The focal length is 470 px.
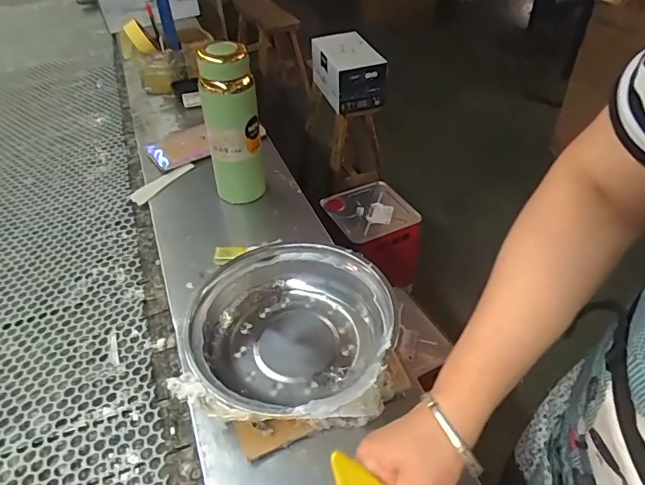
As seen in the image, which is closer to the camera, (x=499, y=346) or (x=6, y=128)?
(x=499, y=346)

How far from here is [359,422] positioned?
1.584 feet

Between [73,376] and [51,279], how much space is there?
19.6 centimetres

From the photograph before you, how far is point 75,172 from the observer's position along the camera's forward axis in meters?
0.909

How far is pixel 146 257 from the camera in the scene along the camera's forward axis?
0.724 metres

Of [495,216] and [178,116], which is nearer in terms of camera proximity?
[178,116]

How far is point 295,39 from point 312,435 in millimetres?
2419

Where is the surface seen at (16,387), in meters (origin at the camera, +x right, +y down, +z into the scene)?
(-0.368, 0.174, 0.570)

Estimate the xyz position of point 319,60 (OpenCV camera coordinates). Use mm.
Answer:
(-10, -611, 1597)

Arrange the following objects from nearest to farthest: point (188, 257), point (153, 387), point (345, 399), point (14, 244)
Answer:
point (345, 399) → point (153, 387) → point (188, 257) → point (14, 244)

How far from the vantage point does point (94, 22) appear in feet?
5.260

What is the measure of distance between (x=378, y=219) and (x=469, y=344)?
3.479 feet

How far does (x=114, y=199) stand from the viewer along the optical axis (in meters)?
0.821

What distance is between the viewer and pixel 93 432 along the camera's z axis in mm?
519

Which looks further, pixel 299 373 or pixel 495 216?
pixel 495 216

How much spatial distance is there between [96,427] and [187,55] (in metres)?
0.852

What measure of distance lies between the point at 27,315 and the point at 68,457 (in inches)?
9.53

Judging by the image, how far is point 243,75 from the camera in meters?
0.654

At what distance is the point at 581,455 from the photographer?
35.5 cm

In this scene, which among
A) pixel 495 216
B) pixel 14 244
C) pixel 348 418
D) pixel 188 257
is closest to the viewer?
pixel 348 418

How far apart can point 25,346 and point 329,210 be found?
97.5 cm

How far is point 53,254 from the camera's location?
744 mm

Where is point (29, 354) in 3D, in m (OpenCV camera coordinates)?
(-0.374, 0.144, 0.606)
